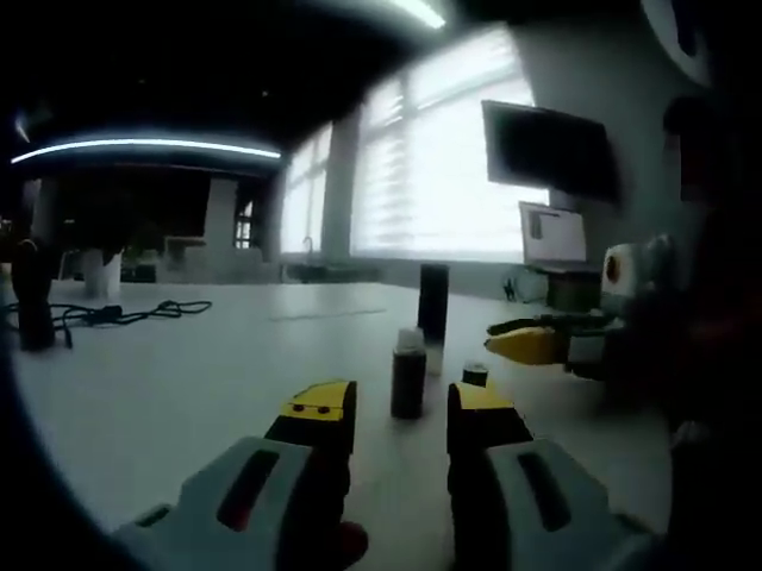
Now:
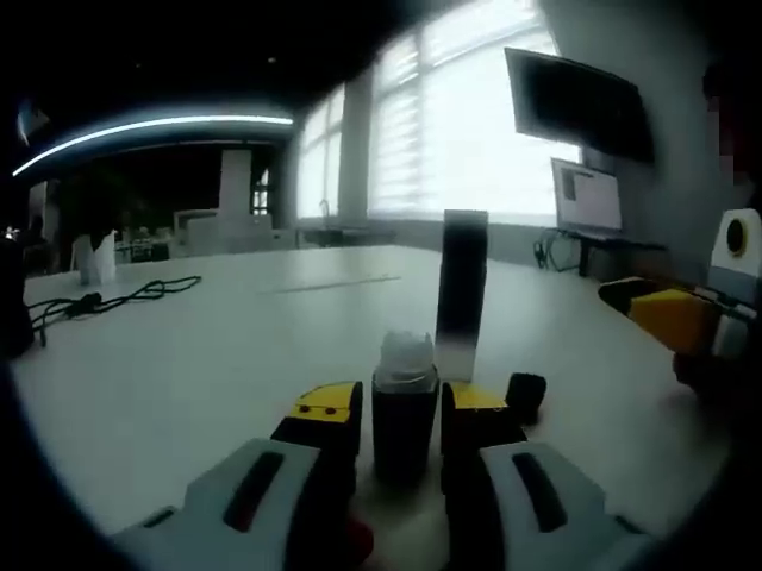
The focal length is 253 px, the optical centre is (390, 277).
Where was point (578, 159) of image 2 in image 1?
[544, 201]
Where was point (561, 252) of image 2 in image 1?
[527, 286]
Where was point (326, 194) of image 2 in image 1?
[310, 230]
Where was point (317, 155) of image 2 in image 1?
[302, 191]
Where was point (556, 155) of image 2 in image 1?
[524, 198]
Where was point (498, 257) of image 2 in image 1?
[468, 293]
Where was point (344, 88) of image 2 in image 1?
[332, 127]
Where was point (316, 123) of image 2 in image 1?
[302, 159]
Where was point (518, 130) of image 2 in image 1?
[490, 177]
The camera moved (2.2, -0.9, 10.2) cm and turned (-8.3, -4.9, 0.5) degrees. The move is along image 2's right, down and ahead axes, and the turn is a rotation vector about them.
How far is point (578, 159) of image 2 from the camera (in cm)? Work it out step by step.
Same point in image 1: (544, 201)
Lens distortion: too large to triangulate
Depth by eye ~ 79.7 cm
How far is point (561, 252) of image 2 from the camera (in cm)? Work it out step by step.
Same point in image 1: (527, 286)
Lens distortion: too large to triangulate
Depth by eye ~ 83.3 cm
